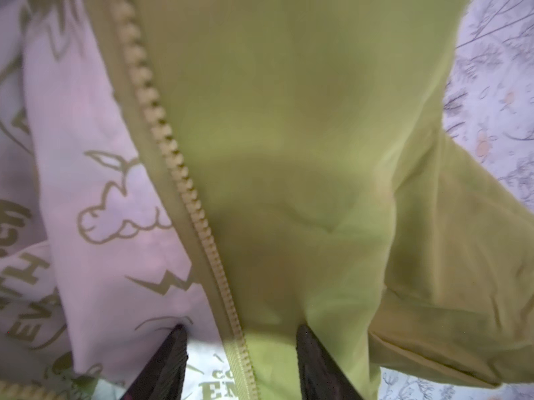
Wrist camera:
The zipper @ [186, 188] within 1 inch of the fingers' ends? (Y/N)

N.

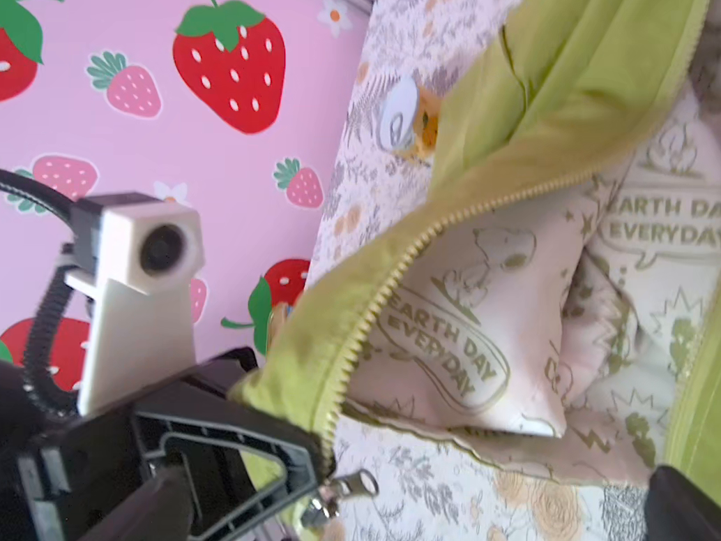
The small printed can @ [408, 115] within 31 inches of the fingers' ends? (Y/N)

Y.

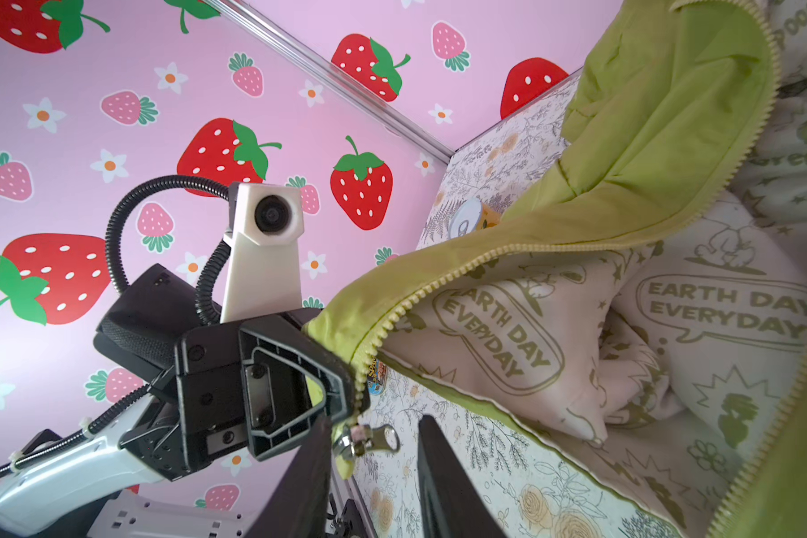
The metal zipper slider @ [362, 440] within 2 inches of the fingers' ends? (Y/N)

Y.

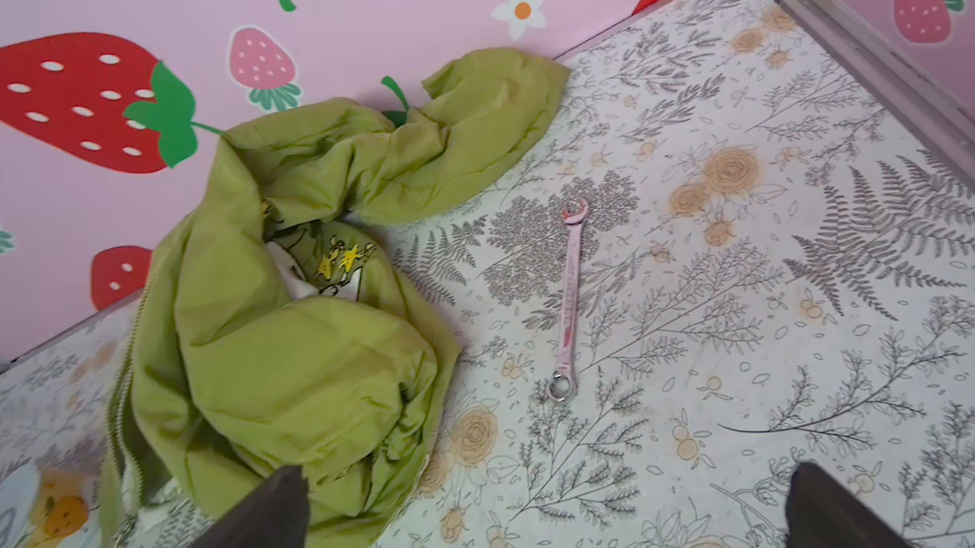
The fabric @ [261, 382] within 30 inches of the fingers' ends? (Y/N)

Y.

